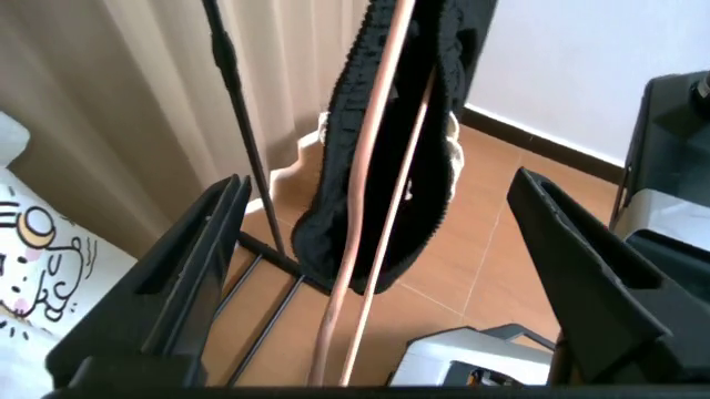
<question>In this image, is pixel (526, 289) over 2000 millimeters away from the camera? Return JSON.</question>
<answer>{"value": false}</answer>
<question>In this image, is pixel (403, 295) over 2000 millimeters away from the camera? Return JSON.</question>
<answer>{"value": false}</answer>
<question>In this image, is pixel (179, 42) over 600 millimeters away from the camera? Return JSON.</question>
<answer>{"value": true}</answer>
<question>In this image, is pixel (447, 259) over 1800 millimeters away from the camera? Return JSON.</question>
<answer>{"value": false}</answer>
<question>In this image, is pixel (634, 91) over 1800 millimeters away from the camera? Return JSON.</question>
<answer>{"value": false}</answer>
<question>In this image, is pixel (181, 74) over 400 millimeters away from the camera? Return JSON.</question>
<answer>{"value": true}</answer>
